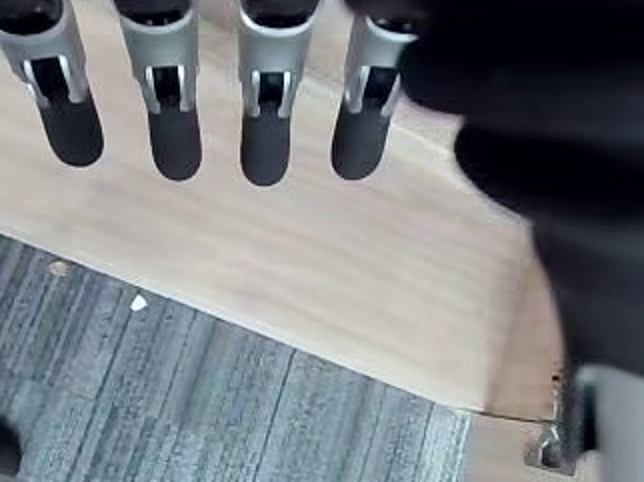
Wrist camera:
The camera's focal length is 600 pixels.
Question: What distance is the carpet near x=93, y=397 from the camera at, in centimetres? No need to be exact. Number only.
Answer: 55

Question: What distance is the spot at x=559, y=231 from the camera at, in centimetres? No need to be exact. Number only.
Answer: 5

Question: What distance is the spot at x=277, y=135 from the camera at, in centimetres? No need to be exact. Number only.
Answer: 18

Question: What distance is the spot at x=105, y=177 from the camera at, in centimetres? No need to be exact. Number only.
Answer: 53

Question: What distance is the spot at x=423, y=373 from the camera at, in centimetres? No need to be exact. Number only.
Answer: 65

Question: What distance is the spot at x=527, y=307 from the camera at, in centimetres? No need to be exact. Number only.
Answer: 65

